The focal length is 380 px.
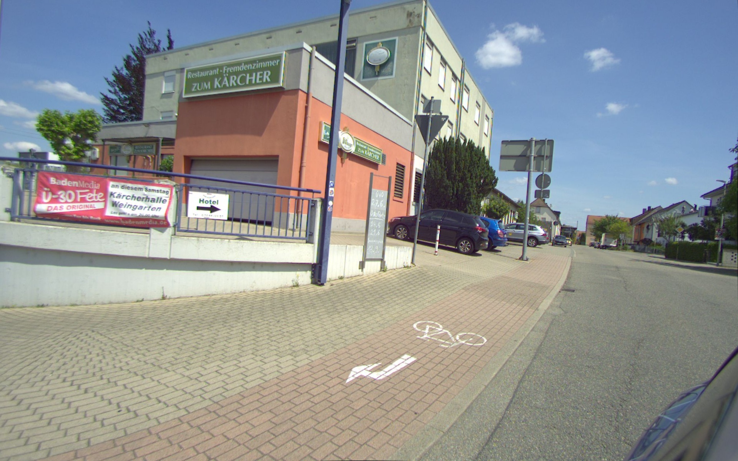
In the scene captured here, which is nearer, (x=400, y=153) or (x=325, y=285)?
(x=325, y=285)

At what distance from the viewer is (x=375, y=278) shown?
25.0 feet

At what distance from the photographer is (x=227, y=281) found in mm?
6363

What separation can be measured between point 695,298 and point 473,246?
6290mm

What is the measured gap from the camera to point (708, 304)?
8060 millimetres

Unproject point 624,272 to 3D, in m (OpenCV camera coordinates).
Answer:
(9.12, 1.59, 13.39)

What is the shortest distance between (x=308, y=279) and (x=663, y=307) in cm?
707

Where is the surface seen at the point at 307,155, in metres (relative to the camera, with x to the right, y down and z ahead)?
(-1.72, -2.08, 11.65)

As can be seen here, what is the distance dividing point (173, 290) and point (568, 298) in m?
7.84

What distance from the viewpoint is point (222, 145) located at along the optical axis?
12.6 meters

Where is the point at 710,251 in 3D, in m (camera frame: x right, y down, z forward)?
(30.73, 2.11, 33.81)

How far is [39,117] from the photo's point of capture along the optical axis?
22061mm

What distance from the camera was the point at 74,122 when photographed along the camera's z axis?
2315 centimetres

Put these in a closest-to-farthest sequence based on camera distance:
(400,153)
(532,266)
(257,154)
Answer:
1. (257,154)
2. (532,266)
3. (400,153)

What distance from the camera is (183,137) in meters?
13.5

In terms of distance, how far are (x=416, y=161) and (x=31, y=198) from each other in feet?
52.3

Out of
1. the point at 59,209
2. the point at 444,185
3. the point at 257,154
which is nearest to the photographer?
the point at 59,209

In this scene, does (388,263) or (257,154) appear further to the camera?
(257,154)

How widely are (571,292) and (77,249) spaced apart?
9868mm

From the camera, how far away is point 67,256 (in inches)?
231

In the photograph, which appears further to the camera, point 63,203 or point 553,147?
point 553,147

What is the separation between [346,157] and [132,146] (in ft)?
29.8

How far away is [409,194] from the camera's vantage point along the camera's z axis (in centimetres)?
1884
